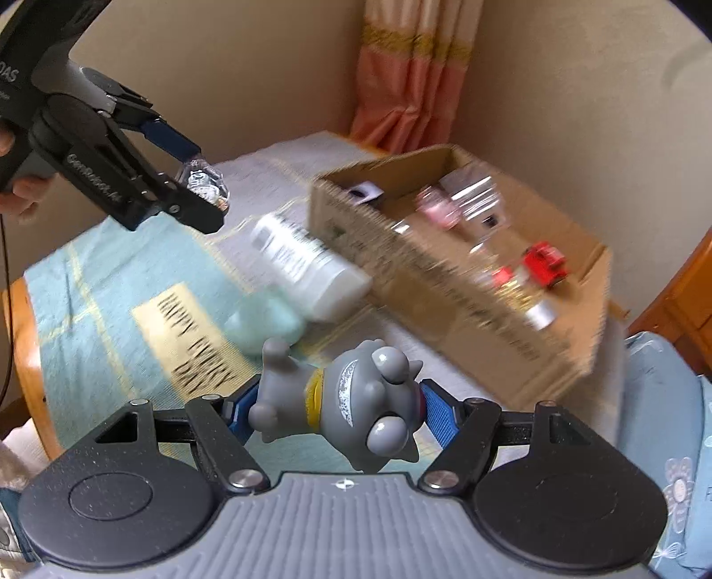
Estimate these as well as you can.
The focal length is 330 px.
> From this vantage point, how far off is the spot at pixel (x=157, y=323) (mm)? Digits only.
233
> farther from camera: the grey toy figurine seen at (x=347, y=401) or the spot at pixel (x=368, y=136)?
spot at pixel (x=368, y=136)
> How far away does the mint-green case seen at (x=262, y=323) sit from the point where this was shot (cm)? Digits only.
22.2
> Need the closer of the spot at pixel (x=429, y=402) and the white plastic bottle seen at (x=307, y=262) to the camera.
spot at pixel (x=429, y=402)
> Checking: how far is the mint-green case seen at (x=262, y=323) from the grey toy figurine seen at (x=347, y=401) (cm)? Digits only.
13.6
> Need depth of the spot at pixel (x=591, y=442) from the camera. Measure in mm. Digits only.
63
